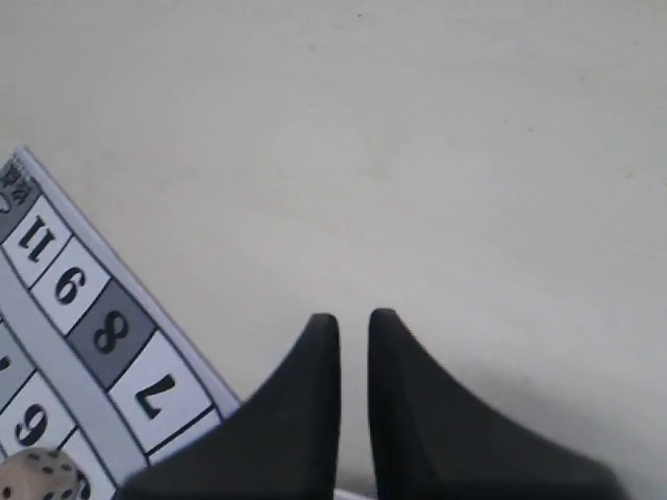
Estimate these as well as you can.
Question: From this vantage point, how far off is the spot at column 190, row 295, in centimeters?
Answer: Around 27.4 centimeters.

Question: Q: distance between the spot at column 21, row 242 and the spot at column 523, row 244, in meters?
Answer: Roughly 0.302 meters in a straight line.

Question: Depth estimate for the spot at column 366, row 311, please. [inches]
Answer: Its depth is about 9.3 inches.

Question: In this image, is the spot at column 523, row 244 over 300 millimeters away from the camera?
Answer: No.

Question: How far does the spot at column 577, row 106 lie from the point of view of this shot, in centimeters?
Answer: About 23.3 centimeters.

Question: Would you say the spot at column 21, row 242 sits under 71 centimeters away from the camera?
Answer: Yes.

